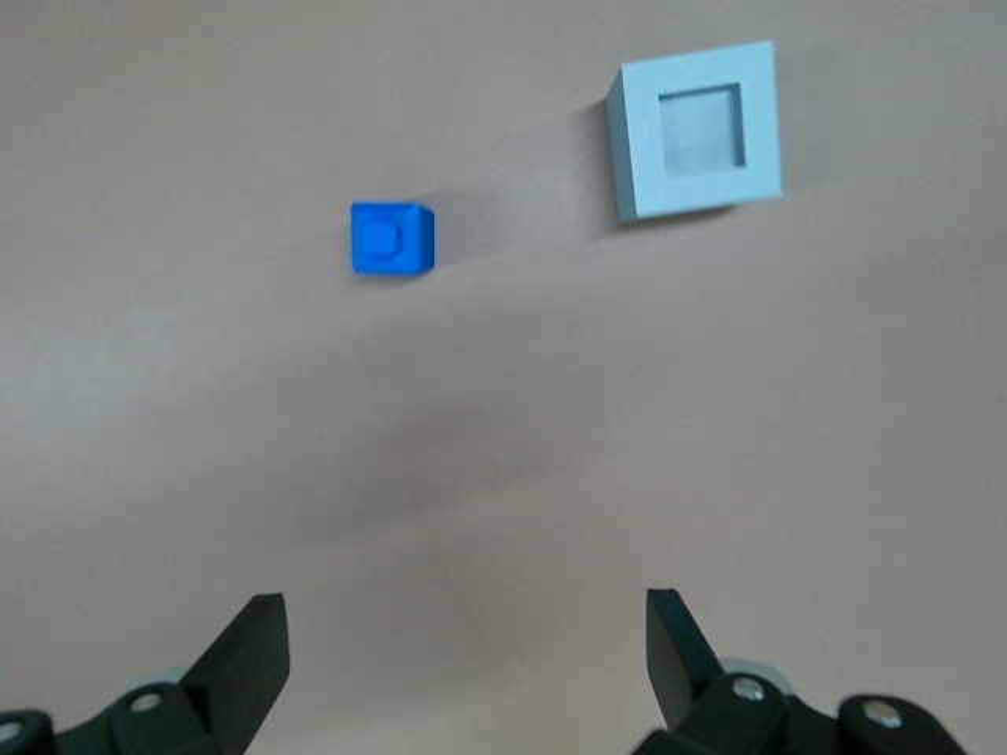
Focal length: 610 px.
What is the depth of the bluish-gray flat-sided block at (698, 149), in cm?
36.4
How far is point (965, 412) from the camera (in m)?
0.48
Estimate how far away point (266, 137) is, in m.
0.46
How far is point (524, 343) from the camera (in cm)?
48.3
